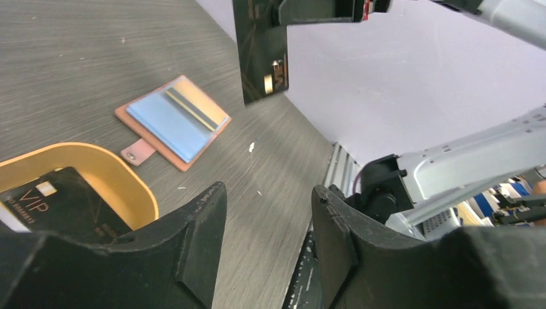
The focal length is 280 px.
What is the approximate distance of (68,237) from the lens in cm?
20.3

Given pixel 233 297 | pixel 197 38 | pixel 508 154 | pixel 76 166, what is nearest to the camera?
pixel 76 166

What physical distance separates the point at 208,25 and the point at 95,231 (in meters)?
0.55

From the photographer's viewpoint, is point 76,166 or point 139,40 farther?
point 139,40

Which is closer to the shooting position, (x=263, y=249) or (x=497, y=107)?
(x=263, y=249)

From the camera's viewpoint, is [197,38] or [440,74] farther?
[440,74]

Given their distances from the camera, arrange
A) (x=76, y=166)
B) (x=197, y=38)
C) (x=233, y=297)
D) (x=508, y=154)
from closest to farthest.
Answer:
1. (x=76, y=166)
2. (x=233, y=297)
3. (x=508, y=154)
4. (x=197, y=38)

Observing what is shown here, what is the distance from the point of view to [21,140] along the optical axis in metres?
0.23

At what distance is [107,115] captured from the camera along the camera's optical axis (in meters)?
0.31

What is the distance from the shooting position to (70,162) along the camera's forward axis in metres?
0.23

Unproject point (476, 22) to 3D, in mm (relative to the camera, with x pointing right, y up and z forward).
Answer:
(402, 265, 543)

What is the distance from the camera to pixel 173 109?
37.1cm

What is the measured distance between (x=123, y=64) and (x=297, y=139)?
353 mm

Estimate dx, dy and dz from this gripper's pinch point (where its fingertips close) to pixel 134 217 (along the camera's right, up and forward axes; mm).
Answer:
(-119, -36, 93)

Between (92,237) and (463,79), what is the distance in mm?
705

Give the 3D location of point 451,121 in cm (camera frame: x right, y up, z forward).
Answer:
(41.2, 8.0, 63.8)

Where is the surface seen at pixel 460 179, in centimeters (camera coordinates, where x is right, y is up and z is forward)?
(25.1, -3.1, 36.9)

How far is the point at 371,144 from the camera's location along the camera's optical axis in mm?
720

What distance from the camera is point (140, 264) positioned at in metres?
0.05

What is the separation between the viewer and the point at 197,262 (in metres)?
0.09

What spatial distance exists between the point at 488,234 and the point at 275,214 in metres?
0.38

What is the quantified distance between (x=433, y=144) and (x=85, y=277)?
75.9cm

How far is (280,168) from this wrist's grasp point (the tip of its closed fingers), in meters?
0.34

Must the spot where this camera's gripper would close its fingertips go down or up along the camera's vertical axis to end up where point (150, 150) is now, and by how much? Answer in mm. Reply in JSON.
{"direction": "up", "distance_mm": 25}

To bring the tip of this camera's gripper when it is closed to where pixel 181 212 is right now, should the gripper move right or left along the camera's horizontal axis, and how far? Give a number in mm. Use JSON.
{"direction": "left", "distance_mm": 30}

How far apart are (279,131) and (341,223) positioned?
0.48 m

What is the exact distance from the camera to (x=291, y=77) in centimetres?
69.3
